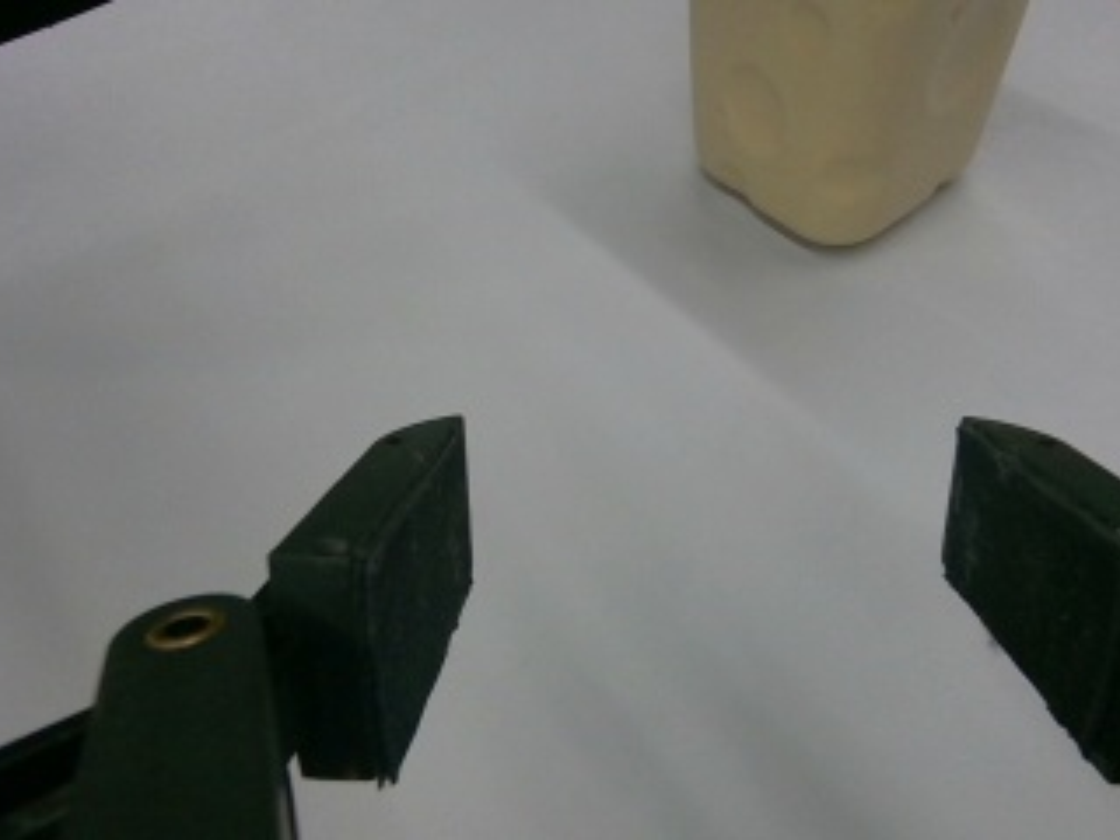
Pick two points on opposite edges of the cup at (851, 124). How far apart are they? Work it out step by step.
True span ~ 9.4 cm
Endpoints: (694, 124), (985, 124)
Span in pixels = 985 - 694 = 291 px
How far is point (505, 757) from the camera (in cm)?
17.9
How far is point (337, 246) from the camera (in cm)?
28.3
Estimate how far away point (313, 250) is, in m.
0.284
